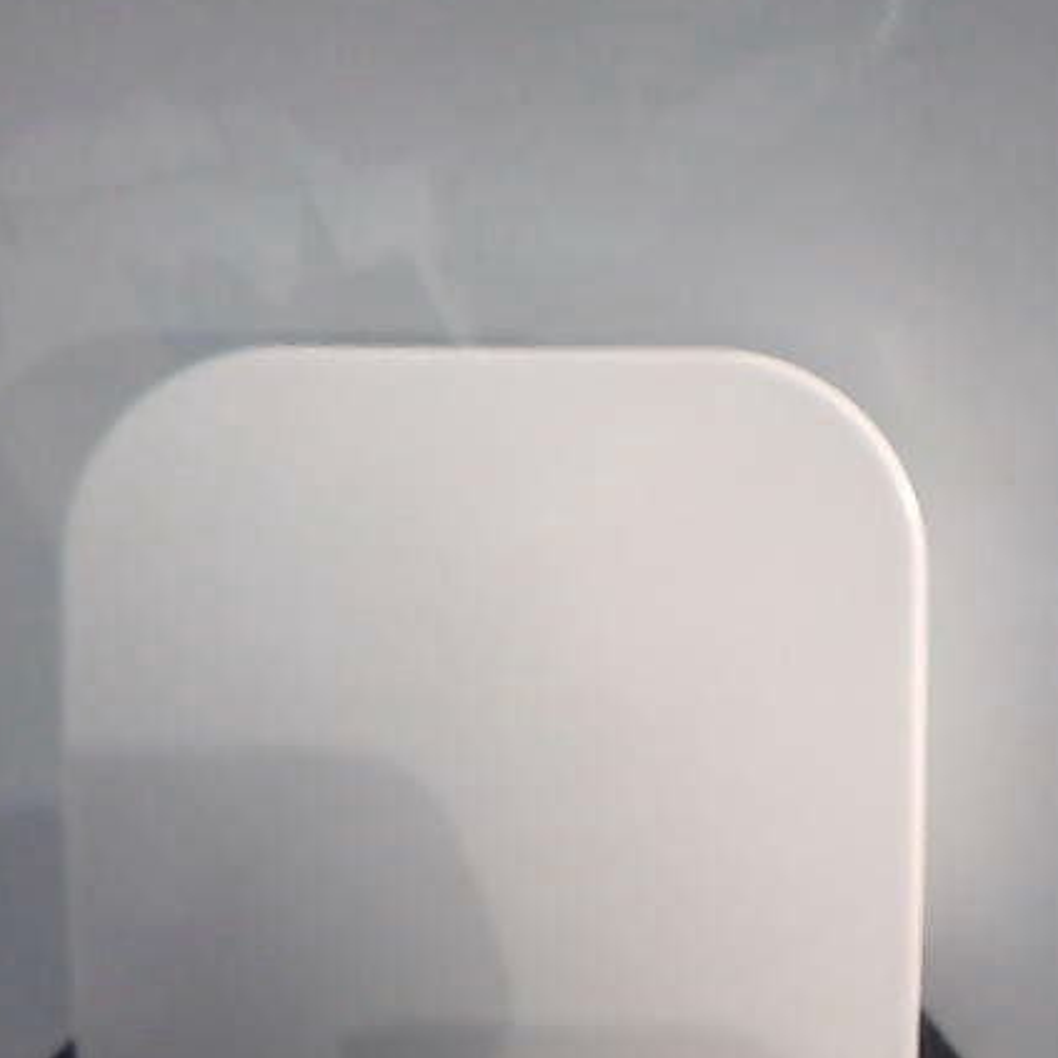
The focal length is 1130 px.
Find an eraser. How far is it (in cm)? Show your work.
Pixel: (488, 761)
Edges: (66, 766), (924, 766)
Apparent size = 924 - 66 = 858 px
Physical size ≈ 6.5 cm
Depth = focal length · physical size / apparent size = 1130 · 6.5 / 858 = 8.6 cm
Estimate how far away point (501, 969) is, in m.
0.09
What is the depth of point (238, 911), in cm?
8.6
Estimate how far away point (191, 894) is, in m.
0.09
